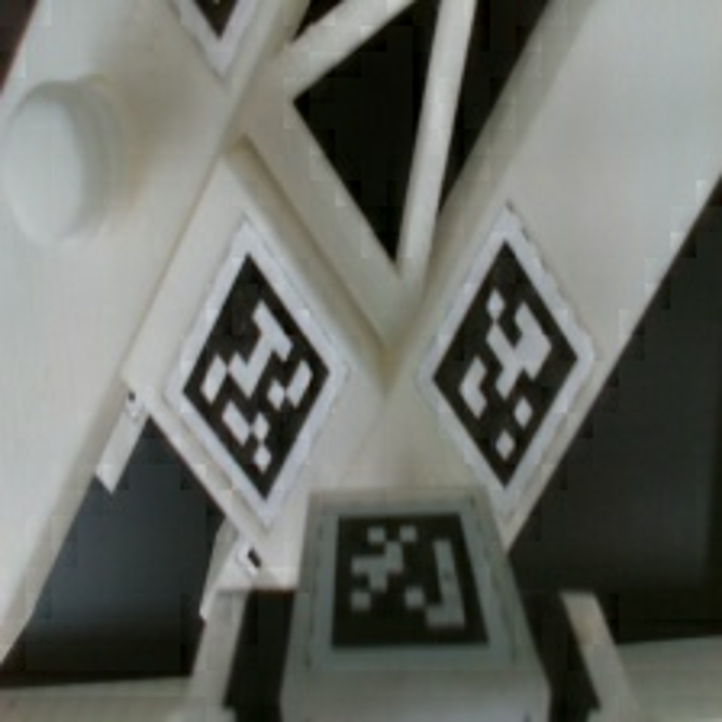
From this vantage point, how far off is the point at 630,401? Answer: 8.0 in
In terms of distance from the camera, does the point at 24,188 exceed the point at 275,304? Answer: No
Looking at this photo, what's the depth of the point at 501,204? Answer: 3.7 in
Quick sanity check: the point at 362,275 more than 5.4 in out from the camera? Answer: No
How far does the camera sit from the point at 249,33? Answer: 3.4 in
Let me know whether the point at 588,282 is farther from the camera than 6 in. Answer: No
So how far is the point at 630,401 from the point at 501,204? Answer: 5.5 in
